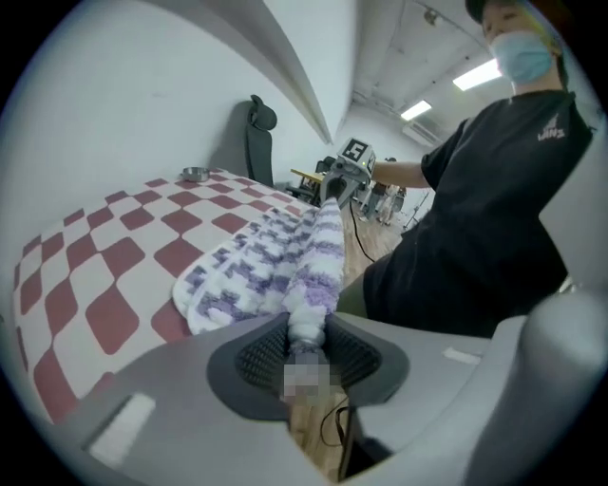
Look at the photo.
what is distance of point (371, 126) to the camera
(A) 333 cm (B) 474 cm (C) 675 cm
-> A
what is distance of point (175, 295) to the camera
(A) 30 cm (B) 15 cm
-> B
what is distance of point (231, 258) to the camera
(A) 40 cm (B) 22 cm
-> B
